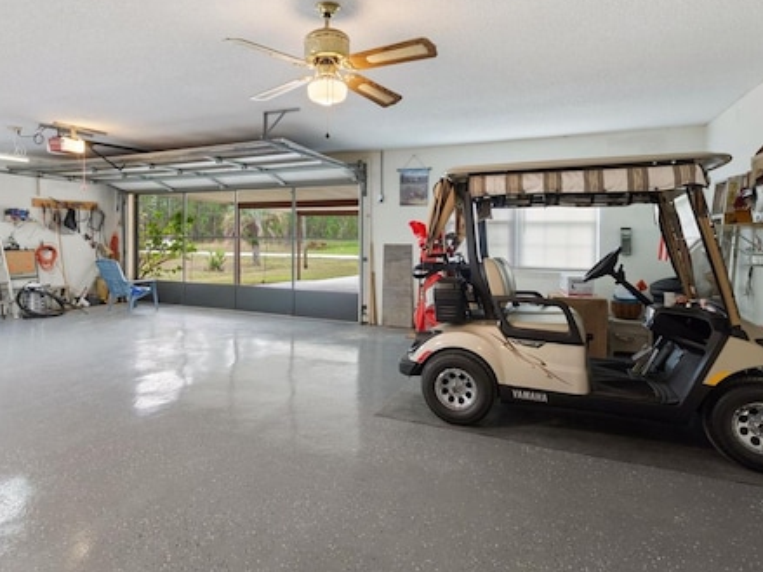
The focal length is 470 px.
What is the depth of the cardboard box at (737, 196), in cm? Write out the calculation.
Edge pixels: (737, 175), (736, 223)
Physical span ~ 35.9 cm
Apparent span = sqrt((737 - 736)**2 + (223 - 175)**2) = 48 px
Distance = focal length * physical span / apparent span = 470 * 35.9 / 48 = 351.5 cm
